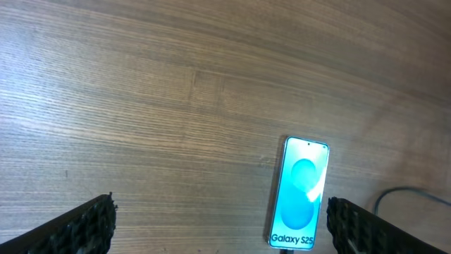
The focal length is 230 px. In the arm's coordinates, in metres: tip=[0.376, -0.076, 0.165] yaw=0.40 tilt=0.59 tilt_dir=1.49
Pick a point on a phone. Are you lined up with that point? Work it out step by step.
Phone: pixel (306, 152)
Where the gripper would land: (178, 165)
Offset right in the picture ≈ 0.169 m
Offset up in the picture ≈ 0.014 m
Picture right, in the arm's axes = (cos(yaw), sin(yaw)) = (cos(0.40), sin(0.40)) = (0.921, 0.389)
Picture up, in the arm's axes = (-sin(yaw), cos(yaw)) = (-0.389, 0.921)
Move = offset right * picture right + offset up * picture up = 0.169 * (0.921, 0.389) + 0.014 * (-0.389, 0.921) = (0.150, 0.079) m
Goal = tip + move = (0.376, -0.076) + (0.150, 0.079) = (0.526, 0.003) m
Distance to move = sqrt(0.150^2 + 0.079^2) = 0.170 m
Lined up (within 0.02 m)? 0.170 >= 0.02, so no
